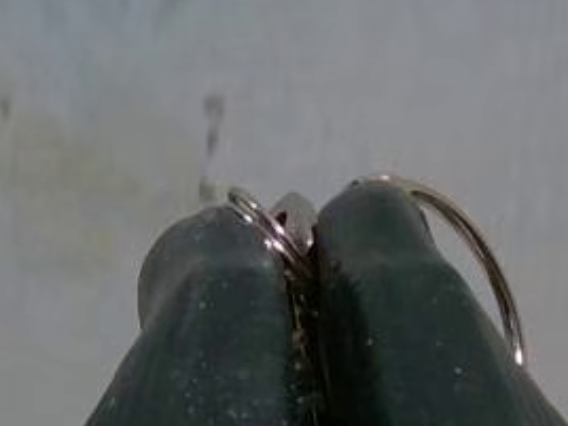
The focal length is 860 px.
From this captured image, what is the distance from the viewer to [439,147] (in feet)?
0.668

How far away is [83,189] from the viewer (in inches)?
9.66

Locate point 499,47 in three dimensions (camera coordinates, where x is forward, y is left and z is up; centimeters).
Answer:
(19.0, -4.7, 3.6)

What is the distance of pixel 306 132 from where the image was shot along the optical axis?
214 mm

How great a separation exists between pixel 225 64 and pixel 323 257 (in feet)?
0.444

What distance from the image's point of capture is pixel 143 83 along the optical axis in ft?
0.738

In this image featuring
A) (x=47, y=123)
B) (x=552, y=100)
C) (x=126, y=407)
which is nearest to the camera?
(x=126, y=407)

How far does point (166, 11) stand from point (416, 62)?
6.4 centimetres

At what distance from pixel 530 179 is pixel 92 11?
0.117 metres

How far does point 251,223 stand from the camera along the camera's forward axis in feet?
0.287

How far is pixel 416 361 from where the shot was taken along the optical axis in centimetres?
6.6

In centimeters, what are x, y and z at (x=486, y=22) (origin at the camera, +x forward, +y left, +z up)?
(18.9, -4.4, 4.2)

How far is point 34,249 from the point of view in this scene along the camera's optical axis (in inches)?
10.27

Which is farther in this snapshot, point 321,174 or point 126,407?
point 321,174

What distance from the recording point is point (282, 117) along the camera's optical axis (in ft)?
0.706

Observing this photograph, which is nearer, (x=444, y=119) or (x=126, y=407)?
(x=126, y=407)

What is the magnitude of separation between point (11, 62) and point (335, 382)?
189 millimetres

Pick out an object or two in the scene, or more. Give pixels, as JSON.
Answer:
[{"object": "metal key ring", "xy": [458, 236]}]
